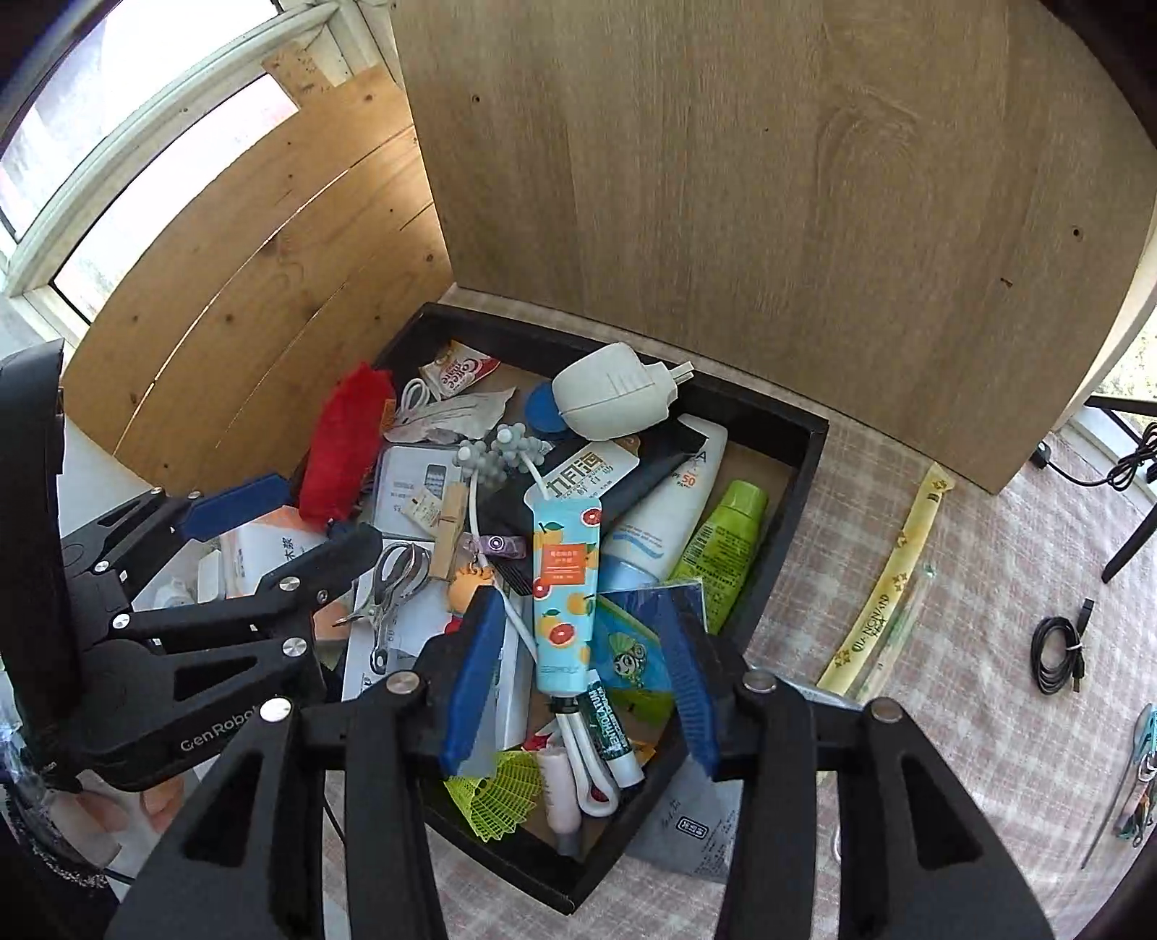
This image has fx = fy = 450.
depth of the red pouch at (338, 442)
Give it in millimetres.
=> around 261 millimetres
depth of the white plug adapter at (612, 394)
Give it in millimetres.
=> around 244 millimetres
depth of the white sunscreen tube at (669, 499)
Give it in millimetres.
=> around 260 millimetres
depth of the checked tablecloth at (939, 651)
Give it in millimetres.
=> around 203 millimetres
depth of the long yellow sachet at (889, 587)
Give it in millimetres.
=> around 224 millimetres
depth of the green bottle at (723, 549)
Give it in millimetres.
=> around 248 millimetres
